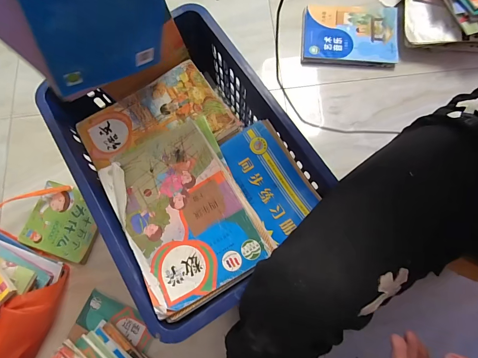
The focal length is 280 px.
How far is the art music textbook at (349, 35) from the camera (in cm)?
81.7
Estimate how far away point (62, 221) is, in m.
0.724
